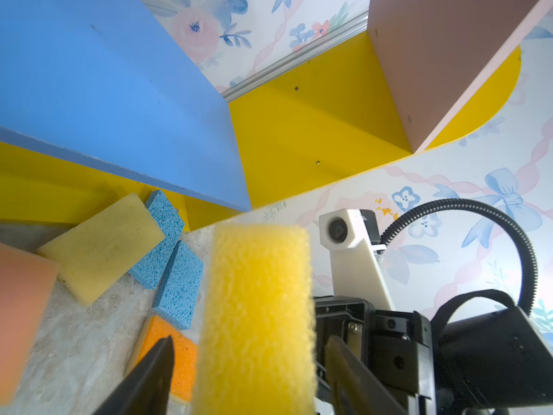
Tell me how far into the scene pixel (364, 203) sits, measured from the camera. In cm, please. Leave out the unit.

69.7

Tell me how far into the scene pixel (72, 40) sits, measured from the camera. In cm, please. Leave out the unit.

14.9

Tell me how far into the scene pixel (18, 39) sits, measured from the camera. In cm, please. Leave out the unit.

11.5

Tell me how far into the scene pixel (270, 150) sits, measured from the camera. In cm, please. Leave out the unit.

41.2

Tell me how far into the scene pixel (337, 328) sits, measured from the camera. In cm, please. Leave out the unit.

16.6

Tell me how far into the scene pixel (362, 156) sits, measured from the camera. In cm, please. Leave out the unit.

37.1

